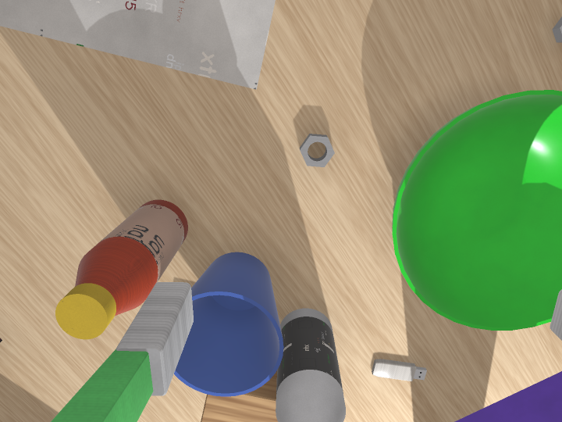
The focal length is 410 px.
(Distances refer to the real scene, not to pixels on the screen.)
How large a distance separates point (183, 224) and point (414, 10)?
0.261 m

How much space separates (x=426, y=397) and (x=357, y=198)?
0.771ft

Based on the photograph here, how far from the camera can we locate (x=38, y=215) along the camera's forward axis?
38.5 cm

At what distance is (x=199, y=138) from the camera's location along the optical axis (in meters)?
0.360

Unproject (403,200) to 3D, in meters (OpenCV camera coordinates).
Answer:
(0.101, -0.009, 0.341)

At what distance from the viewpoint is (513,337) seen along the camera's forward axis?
1.361ft

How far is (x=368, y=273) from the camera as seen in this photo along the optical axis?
1.301ft

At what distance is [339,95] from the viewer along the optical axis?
0.347 m

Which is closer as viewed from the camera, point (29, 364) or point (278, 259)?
point (278, 259)

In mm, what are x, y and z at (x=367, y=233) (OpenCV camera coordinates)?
(80, 21, 384)

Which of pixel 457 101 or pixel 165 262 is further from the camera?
pixel 457 101

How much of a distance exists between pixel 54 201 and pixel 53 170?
2.9 centimetres

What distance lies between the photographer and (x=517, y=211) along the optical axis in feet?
1.215

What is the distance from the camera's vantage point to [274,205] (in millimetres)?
377

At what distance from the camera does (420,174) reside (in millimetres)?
347

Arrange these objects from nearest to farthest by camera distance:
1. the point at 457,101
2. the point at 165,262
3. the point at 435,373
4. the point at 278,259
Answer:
1. the point at 165,262
2. the point at 457,101
3. the point at 278,259
4. the point at 435,373

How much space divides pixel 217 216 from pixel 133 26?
0.564 feet
